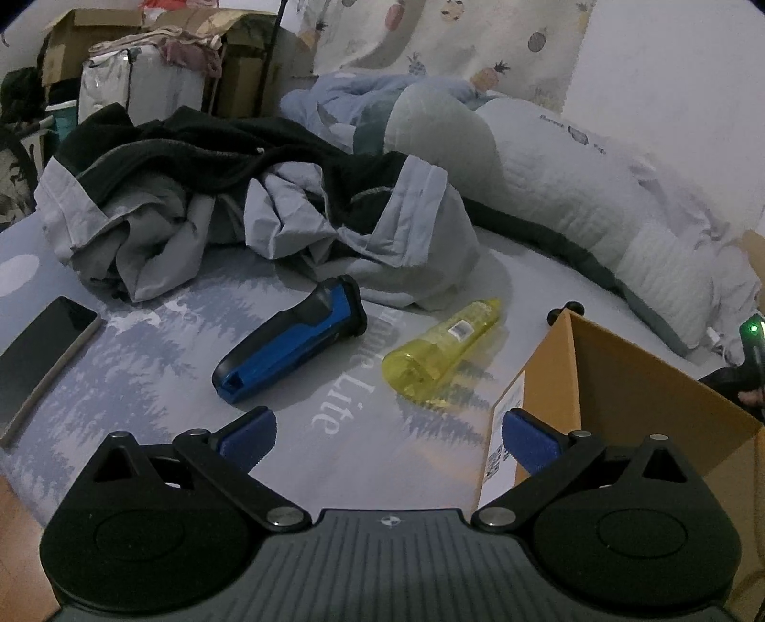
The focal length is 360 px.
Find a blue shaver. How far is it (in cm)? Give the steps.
Location: (292, 344)
Edges: (274, 315), (302, 365)
Span in the image = √((302 - 274)² + (365 - 315)²) = 57 px
Actual span ≈ 4.3 cm
Distance = focal length · actual span / span in the image = 360 · 4.3 / 57 = 27.2 cm
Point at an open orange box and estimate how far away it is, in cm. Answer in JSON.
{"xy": [622, 383], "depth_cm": 23.0}
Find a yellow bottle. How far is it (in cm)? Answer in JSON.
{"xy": [440, 349], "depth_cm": 28.3}
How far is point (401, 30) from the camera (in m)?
0.96
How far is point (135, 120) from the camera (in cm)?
67.3
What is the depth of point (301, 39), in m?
1.06
